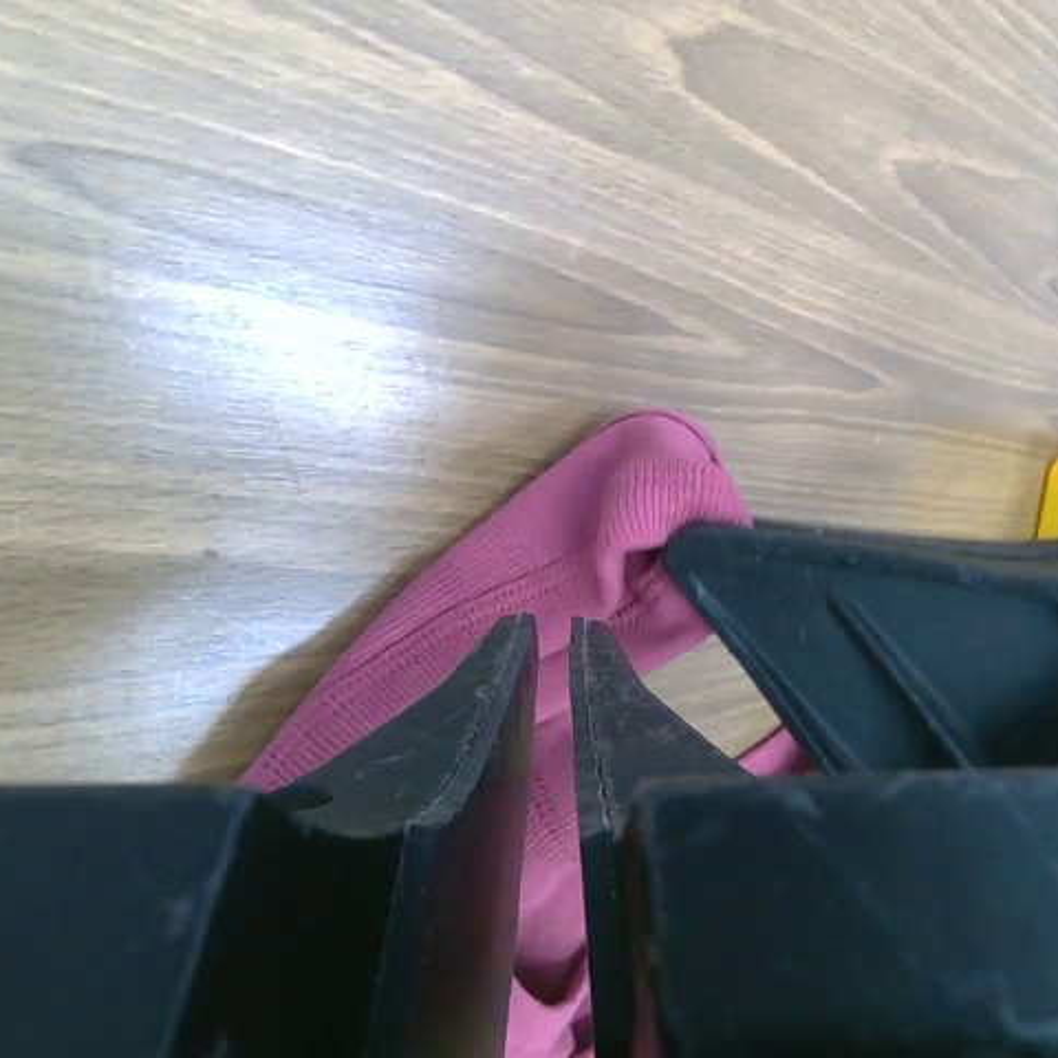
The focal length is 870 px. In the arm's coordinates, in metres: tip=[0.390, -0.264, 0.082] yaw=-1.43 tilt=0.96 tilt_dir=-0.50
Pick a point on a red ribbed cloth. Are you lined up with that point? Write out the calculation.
Red ribbed cloth: at (567, 552)
Going straight down, the gripper lands at: (379, 575)
Error right in the image ≈ 0.036 m
Error up in the image ≈ 0.005 m
Image right, in the arm's axes = (cos(yaw), sin(yaw)) = (cos(-1.43), sin(-1.43)) = (0.140, -0.990)
Image up, in the arm's axes = (-sin(yaw), cos(yaw)) = (0.990, 0.140)
Move = error right × image right + error up × image up = 0.036 × (0.140, -0.990) + 0.005 × (0.990, 0.140) = (0.010, -0.035) m
New position = tip + move = (0.390, -0.264) + (0.010, -0.035) = (0.400, -0.299) m
Length of the move = √(0.010² + (-0.035)²) = 0.036 m
Lined up (within 0.02 m)? 0.036 ≥ 0.02, so no
